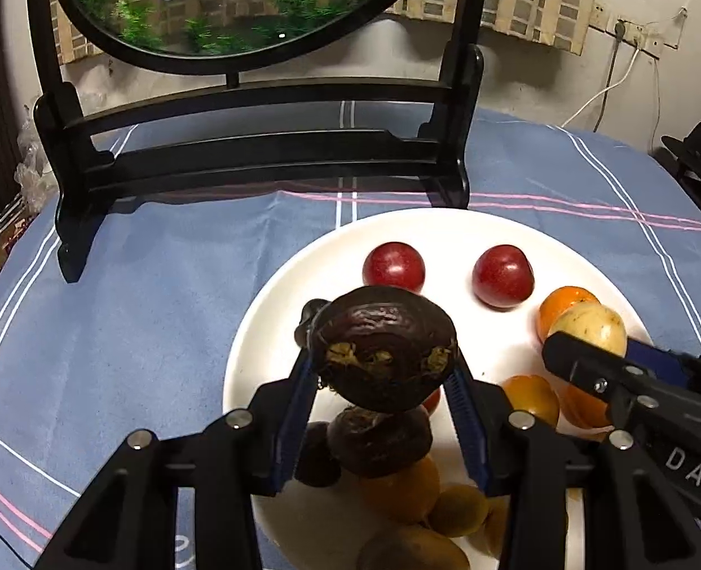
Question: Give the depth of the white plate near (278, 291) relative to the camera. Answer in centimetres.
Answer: 19.4 cm

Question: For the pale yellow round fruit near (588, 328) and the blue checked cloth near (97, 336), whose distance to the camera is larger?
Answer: The blue checked cloth

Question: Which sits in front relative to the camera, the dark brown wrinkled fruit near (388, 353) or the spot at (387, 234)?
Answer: The dark brown wrinkled fruit near (388, 353)

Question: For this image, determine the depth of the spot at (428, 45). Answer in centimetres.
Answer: 70.5 cm

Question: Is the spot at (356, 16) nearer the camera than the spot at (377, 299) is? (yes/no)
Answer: No

